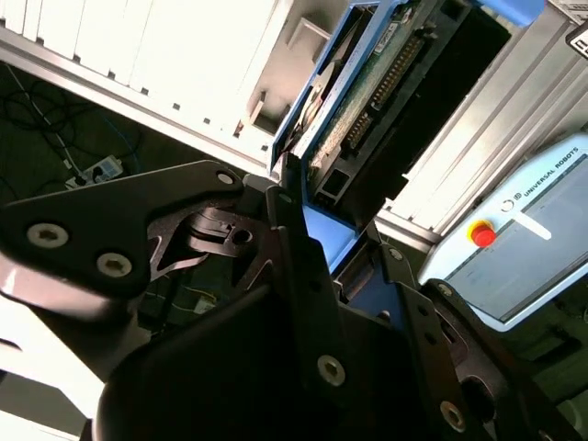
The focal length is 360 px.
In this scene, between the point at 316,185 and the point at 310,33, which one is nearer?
the point at 316,185

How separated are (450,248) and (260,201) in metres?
0.47

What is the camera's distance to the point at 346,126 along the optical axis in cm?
13.3

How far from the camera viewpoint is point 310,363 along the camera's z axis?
0.07 m

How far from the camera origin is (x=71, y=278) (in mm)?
62

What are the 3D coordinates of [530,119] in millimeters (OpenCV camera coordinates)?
(305, -127, 462)

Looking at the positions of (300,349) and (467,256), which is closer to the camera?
(300,349)

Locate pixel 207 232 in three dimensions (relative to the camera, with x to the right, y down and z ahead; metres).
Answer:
(-0.025, 0.004, 0.108)

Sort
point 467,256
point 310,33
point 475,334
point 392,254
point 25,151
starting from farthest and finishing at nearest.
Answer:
point 25,151, point 467,256, point 310,33, point 392,254, point 475,334

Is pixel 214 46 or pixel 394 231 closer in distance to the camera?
pixel 214 46

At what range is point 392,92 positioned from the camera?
0.388 ft

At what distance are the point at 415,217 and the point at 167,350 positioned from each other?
1.685 feet

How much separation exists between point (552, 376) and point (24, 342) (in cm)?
264.5

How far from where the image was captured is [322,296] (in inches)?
3.28

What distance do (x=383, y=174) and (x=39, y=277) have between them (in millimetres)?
105

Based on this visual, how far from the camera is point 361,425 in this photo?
65 millimetres

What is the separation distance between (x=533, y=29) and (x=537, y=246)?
295 mm

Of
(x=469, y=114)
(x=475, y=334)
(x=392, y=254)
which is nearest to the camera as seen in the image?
(x=475, y=334)

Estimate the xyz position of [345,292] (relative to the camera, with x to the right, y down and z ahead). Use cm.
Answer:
(1.9, 2.6, 13.0)

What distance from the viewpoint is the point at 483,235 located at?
49.0 cm

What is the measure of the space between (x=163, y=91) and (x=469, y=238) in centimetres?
45.0

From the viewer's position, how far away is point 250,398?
0.202 ft

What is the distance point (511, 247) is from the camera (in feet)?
1.73
